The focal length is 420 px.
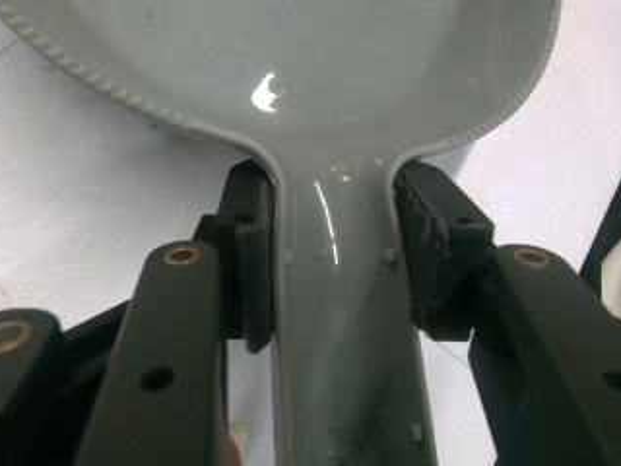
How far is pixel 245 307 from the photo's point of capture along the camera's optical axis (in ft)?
0.275

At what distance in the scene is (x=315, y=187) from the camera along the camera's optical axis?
99 millimetres

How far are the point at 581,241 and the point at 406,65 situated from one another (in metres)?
0.104

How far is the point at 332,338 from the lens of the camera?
0.086 metres

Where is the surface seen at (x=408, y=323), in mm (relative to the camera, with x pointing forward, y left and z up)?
(88, -20, -19)

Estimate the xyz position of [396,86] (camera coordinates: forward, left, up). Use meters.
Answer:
(0.133, -0.027, 0.046)

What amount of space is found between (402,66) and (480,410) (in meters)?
0.120

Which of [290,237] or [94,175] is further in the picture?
[94,175]

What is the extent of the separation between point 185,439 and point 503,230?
0.146 m

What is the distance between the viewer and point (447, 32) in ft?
0.464

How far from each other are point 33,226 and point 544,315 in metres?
0.121

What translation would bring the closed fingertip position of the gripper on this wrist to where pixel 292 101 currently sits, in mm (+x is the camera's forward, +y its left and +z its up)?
(16, 9, 34)

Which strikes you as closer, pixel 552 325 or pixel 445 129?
pixel 552 325

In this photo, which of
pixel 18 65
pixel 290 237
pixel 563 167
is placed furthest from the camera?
pixel 563 167

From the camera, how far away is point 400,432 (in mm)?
78

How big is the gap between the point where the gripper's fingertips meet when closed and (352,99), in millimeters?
43

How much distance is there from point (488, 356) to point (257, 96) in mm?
90

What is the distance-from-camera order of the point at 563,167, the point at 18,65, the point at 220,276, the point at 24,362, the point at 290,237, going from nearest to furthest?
the point at 24,362, the point at 220,276, the point at 290,237, the point at 18,65, the point at 563,167

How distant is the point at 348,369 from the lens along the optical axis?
0.083 meters

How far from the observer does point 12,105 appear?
0.114m

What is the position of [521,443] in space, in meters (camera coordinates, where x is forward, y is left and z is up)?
(0.066, -0.033, -0.033)

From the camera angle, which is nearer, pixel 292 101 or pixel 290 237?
pixel 290 237

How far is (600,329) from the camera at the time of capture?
2.46 inches

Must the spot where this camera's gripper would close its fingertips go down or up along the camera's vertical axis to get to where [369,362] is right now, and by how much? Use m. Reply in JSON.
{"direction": "down", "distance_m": 0.030}

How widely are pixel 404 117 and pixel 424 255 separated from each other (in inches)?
2.16

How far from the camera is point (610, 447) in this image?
1.80 inches

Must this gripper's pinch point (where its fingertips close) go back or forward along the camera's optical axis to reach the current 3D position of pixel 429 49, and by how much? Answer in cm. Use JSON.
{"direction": "forward", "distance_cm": 3.1}
